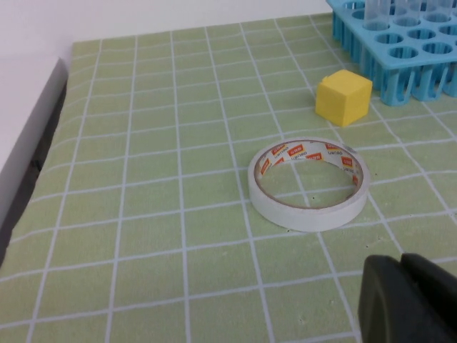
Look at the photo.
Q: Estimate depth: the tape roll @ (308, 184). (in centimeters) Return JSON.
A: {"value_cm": 35.3}
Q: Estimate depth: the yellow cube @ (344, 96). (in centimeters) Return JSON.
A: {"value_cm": 39.0}
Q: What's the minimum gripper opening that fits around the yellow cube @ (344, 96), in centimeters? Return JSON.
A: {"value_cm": 5.0}
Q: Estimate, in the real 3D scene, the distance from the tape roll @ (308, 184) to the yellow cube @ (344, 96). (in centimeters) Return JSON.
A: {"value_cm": 9.4}
